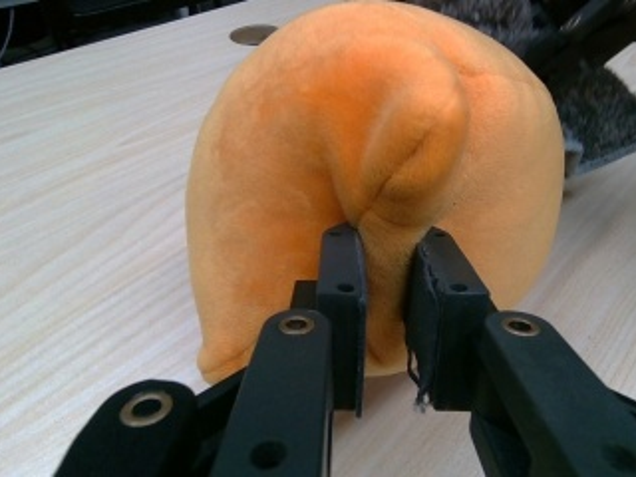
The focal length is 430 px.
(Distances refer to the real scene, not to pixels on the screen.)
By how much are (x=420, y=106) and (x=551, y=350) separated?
0.056m

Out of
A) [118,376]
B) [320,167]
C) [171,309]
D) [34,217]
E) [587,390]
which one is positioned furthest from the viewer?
[34,217]

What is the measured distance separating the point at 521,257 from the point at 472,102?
4.5cm

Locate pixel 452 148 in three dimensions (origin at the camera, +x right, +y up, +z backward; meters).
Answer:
(0.030, 0.020, -0.095)

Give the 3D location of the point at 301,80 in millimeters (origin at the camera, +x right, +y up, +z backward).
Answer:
(-4, 41, -111)

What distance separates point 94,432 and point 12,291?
183 mm

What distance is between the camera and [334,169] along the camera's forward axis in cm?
9.8

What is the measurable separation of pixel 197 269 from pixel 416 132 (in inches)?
3.01

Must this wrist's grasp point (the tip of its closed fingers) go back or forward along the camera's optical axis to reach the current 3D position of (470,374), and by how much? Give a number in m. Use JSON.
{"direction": "back", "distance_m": 0.036}

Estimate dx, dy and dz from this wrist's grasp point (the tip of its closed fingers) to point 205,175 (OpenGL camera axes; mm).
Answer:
(-47, 25, -7)

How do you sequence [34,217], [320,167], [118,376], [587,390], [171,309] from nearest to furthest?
[587,390] < [320,167] < [118,376] < [171,309] < [34,217]

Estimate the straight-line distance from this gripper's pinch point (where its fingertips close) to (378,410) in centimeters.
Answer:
7.1

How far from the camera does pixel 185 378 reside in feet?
0.554

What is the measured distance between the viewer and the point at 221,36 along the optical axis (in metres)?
0.401

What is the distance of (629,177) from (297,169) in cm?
23.2

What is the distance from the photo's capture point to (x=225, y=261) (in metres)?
0.120

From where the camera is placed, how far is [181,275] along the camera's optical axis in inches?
8.05

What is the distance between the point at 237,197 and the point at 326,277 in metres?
0.056

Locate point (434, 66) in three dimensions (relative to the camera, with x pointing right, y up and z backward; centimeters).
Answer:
(2.5, 3.7, -9.1)

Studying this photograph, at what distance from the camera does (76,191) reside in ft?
0.820

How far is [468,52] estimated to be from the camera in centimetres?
11.1

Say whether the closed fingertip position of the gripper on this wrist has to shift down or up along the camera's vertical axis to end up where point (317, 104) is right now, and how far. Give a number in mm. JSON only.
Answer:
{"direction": "up", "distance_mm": 42}

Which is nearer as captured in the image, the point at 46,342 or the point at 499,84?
the point at 499,84

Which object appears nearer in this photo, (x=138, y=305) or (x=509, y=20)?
(x=509, y=20)

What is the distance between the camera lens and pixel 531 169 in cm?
11.9

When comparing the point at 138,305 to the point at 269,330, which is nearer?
the point at 269,330

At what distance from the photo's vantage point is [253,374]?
0.061 metres
